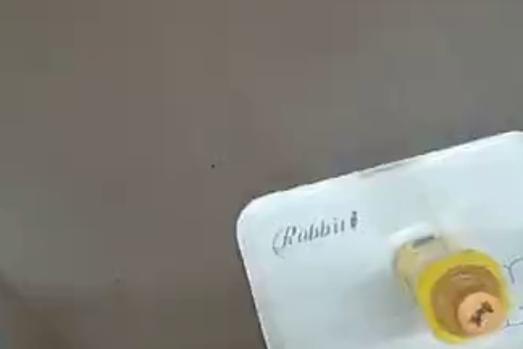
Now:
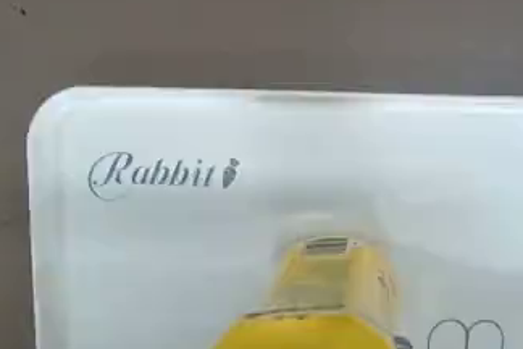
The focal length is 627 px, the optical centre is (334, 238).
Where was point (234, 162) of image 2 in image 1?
[355, 213]
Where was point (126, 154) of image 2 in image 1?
[291, 227]
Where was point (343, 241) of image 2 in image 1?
[431, 236]
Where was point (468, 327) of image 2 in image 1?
[509, 266]
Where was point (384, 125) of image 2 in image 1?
[431, 169]
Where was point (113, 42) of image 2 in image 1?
[270, 168]
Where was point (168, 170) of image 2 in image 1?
[318, 229]
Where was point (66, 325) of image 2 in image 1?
[281, 335]
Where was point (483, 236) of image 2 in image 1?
[502, 213]
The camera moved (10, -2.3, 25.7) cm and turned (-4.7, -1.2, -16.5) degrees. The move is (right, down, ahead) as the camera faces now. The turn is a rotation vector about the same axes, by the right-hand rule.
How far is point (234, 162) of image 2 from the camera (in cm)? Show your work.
In image 1: (355, 213)
Lens distortion: small
Corrected for the turn = (355, 213) rotated by (4.7, 1.2, 16.5) degrees = (382, 171)
Parallax in x = 382 - 234 = 148 px
Pixels from centre = 382 - 334 = 48 px
Depth = (focal length × move right - pixels from centre × move ahead) / parallax = (627 × 10 - 48 × 25.7) / 148 = (6270 - 1233.6) / 148 = 5036.4 / 148 = 34.0 cm
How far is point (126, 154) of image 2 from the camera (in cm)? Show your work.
In image 1: (291, 227)
Lens distortion: small
Corrected for the turn = (291, 227) rotated by (4.7, 1.2, 16.5) degrees = (316, 166)
Parallax in x = 316 - 126 = 190 px
Pixels from centre = 316 - 334 = -18 px
Depth = (focal length × move right - pixels from centre × move ahead) / parallax = (627 × 10 - (-18) × 25.7) / 190 = (6270 - (-462.6)) / 190 = 6732.6 / 190 = 35.4 cm
